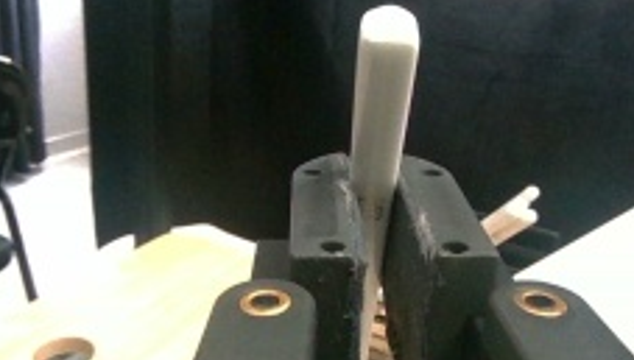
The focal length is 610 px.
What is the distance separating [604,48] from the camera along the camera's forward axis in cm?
118.1

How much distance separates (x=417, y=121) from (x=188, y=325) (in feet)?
3.129

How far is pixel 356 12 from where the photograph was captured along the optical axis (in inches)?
54.93

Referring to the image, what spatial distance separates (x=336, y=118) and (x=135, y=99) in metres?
0.503

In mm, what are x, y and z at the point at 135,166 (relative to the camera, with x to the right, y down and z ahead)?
(-471, -36, 1571)

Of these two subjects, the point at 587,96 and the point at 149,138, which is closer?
the point at 587,96

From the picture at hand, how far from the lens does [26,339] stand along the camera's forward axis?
515 millimetres

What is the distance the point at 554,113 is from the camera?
1259 mm

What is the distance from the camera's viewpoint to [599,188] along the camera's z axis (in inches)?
49.33

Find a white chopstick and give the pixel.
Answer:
[384,96]

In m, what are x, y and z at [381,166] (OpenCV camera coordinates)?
(0.010, -0.002, 0.092)

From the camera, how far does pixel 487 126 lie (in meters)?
1.330

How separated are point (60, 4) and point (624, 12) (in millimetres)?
2158

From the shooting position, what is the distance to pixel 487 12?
1.265 metres

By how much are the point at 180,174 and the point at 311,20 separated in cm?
56.8

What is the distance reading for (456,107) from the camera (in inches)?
53.21

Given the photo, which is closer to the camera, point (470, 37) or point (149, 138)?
point (470, 37)

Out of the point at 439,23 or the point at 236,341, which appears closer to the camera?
the point at 236,341
